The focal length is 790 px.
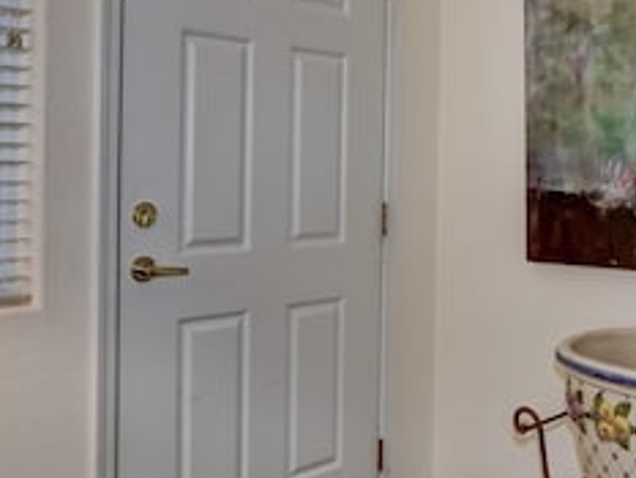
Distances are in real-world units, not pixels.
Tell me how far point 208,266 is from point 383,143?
29.0 inches

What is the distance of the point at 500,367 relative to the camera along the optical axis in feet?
8.68

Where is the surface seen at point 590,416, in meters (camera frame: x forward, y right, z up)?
(1.78, 0.63, -0.40)

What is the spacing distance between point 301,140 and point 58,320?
84cm

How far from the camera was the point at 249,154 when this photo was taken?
7.58 feet

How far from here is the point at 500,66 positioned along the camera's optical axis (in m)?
2.56

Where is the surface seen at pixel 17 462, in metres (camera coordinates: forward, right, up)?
(1.98, -0.65, -0.49)

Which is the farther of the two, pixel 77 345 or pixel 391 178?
pixel 391 178

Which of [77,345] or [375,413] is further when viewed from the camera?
[375,413]

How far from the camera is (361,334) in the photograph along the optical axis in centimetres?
264

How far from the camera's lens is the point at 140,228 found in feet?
6.96

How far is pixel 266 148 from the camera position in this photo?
7.68 feet

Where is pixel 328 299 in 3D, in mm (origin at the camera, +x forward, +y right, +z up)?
(2536, 50, -177)

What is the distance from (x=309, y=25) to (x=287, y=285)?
784 millimetres

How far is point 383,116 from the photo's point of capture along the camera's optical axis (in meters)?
2.61

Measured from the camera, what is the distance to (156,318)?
7.13ft

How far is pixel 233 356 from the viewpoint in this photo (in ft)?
7.67

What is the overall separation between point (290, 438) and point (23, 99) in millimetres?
1232

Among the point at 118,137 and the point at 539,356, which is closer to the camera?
the point at 118,137

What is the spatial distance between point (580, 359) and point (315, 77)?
1.16m

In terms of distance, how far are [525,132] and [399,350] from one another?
85 centimetres
